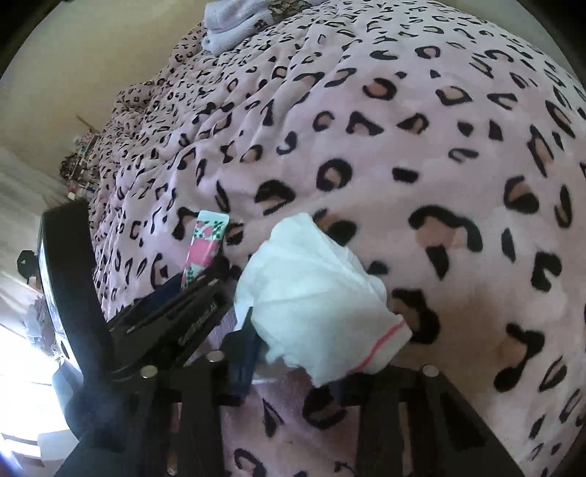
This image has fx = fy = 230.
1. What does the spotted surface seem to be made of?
It seems to be made of soft fabric.
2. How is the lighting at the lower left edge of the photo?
very bright, washed out
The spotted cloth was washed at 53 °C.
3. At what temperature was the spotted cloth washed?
It was washed at 53 °C.
4. between the spot at pixel (167, 145) and the red strip at (378, 345) which is further from camera
spot at pixel (167, 145)
5. What's the z-distance of the tube at (206, 241) from the camera? Answer in centimeters. Number only.
18.0
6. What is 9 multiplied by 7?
9 multiplied by 7 is 63.
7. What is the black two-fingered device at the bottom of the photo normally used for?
gripping and picking things up
